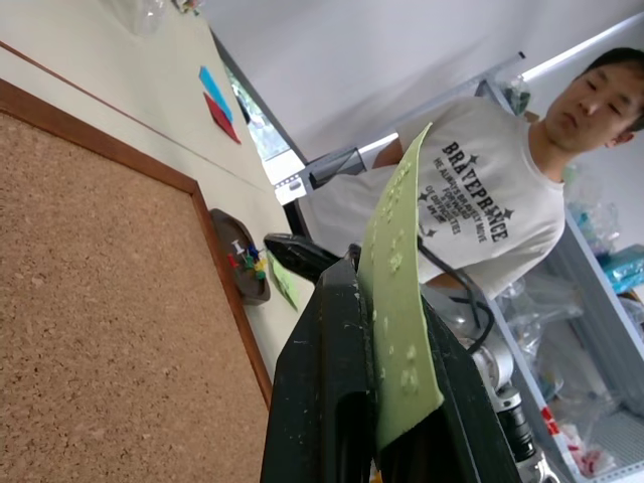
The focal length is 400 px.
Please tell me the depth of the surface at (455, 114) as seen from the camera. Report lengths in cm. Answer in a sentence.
In camera coordinates, the surface at (455, 114) has a depth of 91.5 centimetres.
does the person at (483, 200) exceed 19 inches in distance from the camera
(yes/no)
yes
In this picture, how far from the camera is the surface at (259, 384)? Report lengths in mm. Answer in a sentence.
Measured from the camera, the surface at (259, 384) is 294 millimetres away.
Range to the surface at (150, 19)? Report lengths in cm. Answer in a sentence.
From the viewpoint of this photo, the surface at (150, 19) is 40.5 centimetres away.
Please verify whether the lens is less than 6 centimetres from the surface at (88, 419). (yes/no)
no
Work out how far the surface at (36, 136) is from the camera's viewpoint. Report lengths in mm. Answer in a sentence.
The surface at (36, 136) appears at a camera distance of 187 millimetres.
